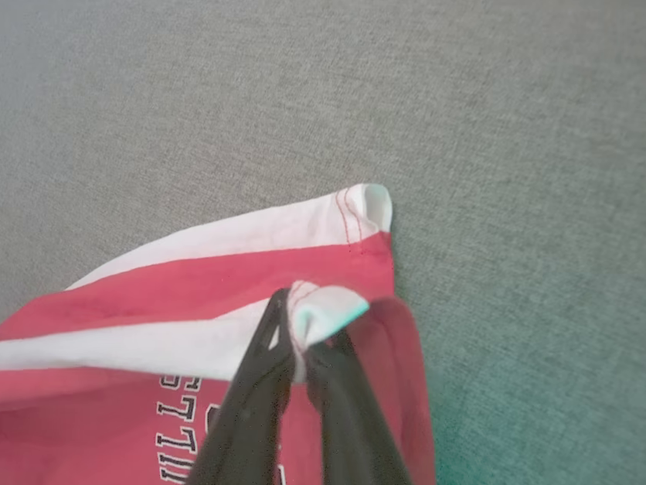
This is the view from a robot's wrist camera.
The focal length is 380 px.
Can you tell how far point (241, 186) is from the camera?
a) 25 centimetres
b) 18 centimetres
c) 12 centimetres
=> b
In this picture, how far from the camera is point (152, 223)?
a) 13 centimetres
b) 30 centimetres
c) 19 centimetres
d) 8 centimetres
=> c
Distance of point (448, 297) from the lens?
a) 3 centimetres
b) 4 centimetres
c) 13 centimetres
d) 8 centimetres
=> c
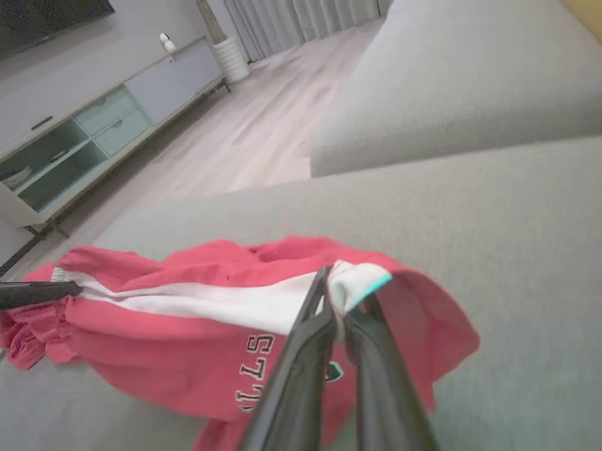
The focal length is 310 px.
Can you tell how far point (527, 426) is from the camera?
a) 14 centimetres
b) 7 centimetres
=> a
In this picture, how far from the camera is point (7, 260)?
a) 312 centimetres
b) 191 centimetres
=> b
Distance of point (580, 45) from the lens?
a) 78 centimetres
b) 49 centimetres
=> b
